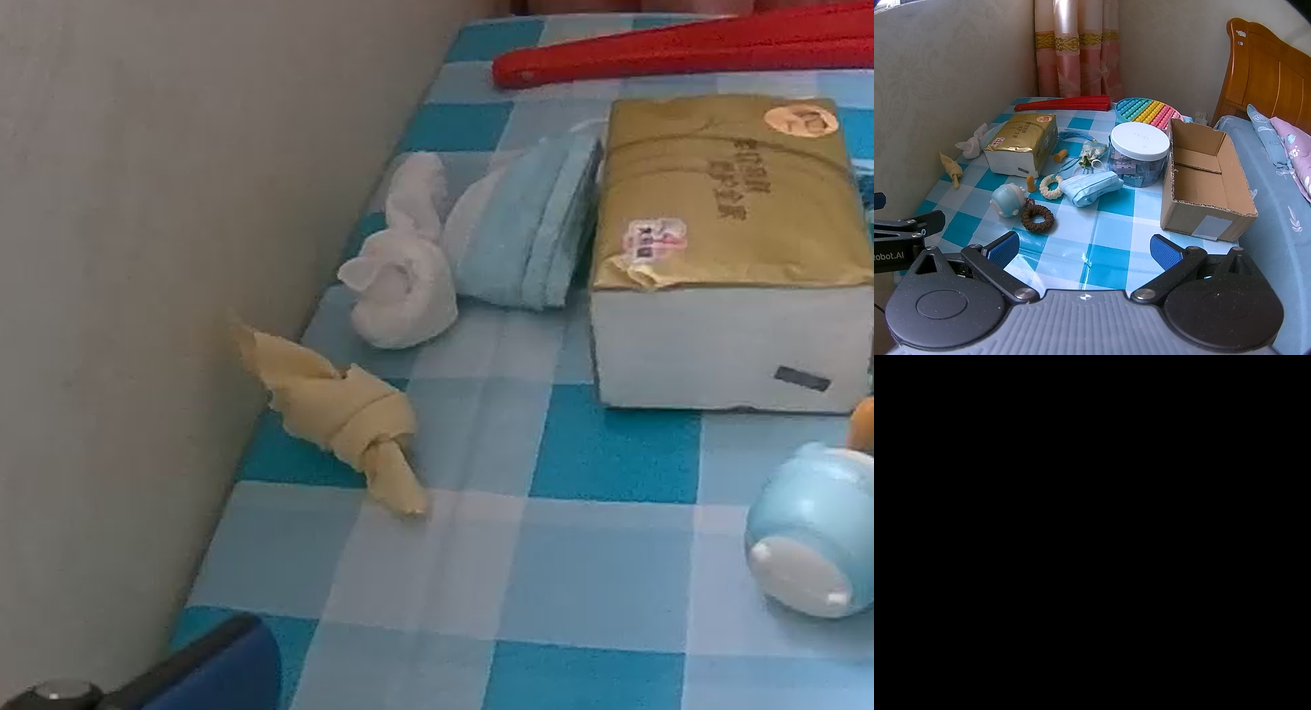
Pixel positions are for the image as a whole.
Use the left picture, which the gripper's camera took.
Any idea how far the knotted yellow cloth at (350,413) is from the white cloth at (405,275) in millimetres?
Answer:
roughly 72 millimeters
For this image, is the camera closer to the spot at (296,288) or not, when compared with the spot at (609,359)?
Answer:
nope
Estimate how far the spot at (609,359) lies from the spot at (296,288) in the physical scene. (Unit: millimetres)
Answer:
Looks like 149 millimeters.
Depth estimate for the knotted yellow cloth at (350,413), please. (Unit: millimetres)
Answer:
Roughly 344 millimeters from the viewpoint.
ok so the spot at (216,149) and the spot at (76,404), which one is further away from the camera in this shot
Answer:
The spot at (216,149) is the more distant one.
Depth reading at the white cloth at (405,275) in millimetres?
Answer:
The camera is 392 millimeters from the white cloth at (405,275).
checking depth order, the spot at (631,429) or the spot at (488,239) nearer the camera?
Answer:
The spot at (631,429) is nearer.
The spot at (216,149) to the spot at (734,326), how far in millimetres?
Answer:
Estimated: 191 millimeters.
